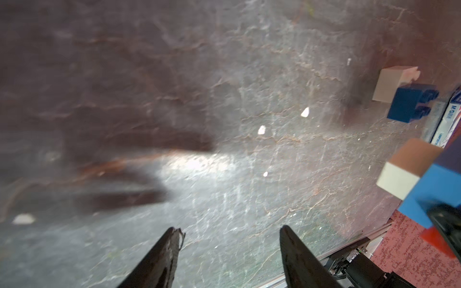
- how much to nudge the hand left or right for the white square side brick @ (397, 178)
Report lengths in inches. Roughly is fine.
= right by 5
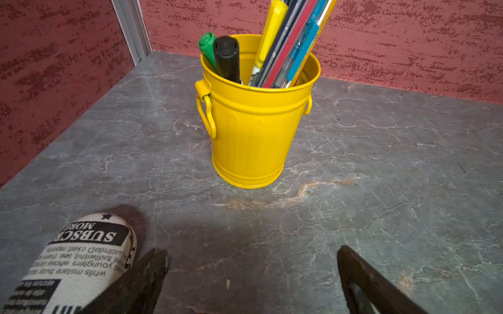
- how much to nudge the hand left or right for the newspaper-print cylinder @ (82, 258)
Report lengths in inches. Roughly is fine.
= left by 4
